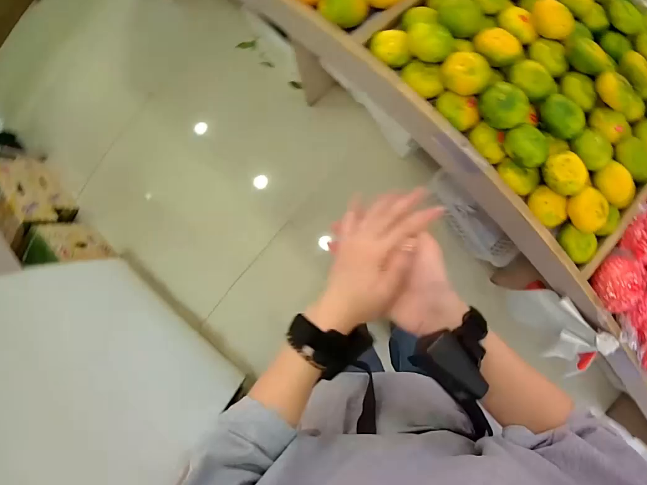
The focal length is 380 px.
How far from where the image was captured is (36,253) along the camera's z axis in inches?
38.57

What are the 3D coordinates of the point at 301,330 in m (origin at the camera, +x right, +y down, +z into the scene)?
(-0.022, 0.085, 0.364)

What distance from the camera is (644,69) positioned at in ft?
1.530

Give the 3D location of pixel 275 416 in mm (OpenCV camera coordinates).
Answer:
(-50, 164, 337)

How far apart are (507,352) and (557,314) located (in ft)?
1.684

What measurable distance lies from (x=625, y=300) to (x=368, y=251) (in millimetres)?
522

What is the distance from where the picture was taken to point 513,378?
0.968 feet

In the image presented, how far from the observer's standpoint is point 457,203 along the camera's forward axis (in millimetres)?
1069

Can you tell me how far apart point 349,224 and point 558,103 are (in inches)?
16.42

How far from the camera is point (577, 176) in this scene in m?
0.507

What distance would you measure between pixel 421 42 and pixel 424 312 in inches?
17.50

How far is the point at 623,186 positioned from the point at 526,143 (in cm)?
20.6

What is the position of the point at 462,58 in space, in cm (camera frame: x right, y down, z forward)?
(20.5, -29.6, 52.3)

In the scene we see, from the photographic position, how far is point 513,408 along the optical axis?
0.296 metres

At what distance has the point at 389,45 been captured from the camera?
579 mm

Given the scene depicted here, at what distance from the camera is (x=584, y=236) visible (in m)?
0.551

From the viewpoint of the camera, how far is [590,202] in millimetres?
517
